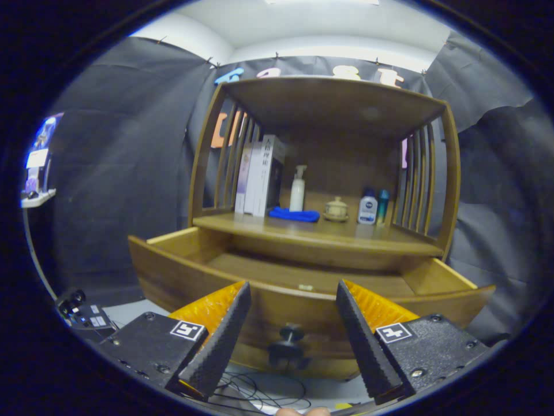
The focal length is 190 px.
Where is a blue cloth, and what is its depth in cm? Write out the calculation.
Pixel: (280, 212)
Opposite edges: (269, 212), (318, 217)
Size in pixels = √((318 − 269)² + (217 − 212)²) = 49 px
Physical size ≈ 14.0 cm
Depth = focal length × physical size ÷ size in pixels = 190 × 14.0 ÷ 49 = 54.3 cm
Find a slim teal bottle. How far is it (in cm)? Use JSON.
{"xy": [382, 192], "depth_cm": 60.0}
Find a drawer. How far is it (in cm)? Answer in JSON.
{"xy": [177, 269], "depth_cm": 16.6}
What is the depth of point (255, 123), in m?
0.603
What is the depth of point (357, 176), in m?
0.633
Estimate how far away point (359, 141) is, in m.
0.618
